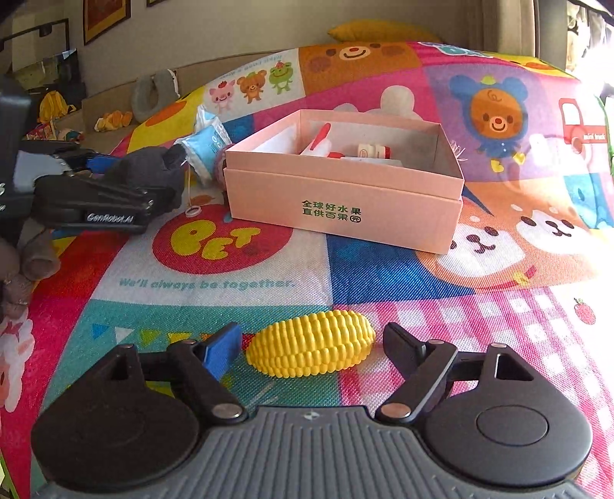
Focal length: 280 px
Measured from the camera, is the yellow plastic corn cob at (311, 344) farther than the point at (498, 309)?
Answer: nope
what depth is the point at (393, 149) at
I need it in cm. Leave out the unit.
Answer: 34.9
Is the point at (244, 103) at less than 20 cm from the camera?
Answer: nope
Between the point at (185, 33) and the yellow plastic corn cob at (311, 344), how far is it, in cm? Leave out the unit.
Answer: 170.6
